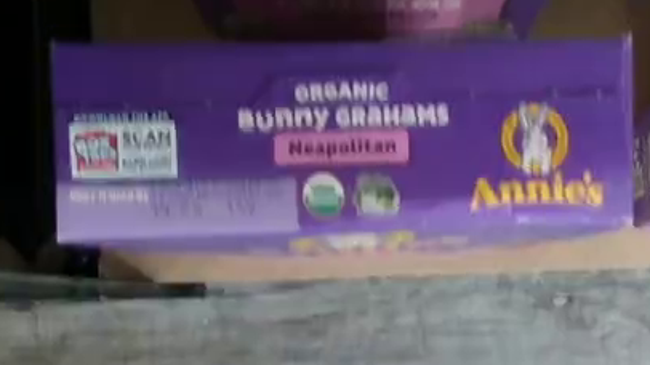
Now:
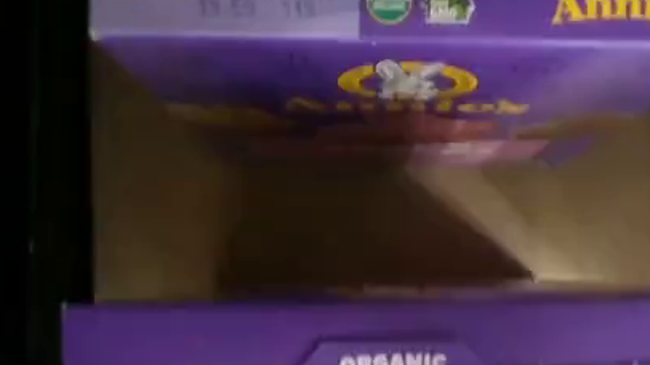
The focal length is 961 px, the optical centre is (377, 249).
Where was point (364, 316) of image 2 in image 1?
[316, 52]
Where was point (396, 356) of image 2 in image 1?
[344, 85]
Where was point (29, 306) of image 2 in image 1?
[33, 148]
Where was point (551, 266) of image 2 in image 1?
hidden
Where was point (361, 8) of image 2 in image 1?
out of view
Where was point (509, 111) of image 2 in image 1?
out of view
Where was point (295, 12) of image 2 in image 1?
out of view
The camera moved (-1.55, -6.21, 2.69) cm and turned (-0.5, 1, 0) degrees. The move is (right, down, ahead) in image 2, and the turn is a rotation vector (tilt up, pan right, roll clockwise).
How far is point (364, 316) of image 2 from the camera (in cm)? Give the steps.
In image 1: (316, 52)
Lens distortion: small
Corrected for the turn = (316, 52) rotated by (0.5, -1, 0) degrees = (299, 43)
Disparity in y = 43 − 316 = -273 px
Pixels from centre = 43 − 249 = -206 px
Depth = (focal length × move down − pixels from centre × move ahead) ÷ disparity = (961 × (-6.21) − (-206) × 2.69) ÷ (-273) = (-5967.81 − (-554.14)) ÷ (-273) = -5413.67 ÷ (-273) = 19.8 cm
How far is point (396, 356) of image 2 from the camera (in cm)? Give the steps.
In image 1: (344, 85)
Lens distortion: small
Corrected for the turn = (344, 85) rotated by (0.5, -1, 0) degrees = (327, 76)
Disparity in y = 76 − 356 = -280 px
Pixels from centre = 76 − 249 = -173 px
Depth = (focal length × move down − pixels from centre × move ahead) ÷ disparity = (961 × (-6.21) − (-173) × 2.69) ÷ (-280) = (-5967.81 − (-465.37)) ÷ (-280) = -5502.44 ÷ (-280) = 19.7 cm
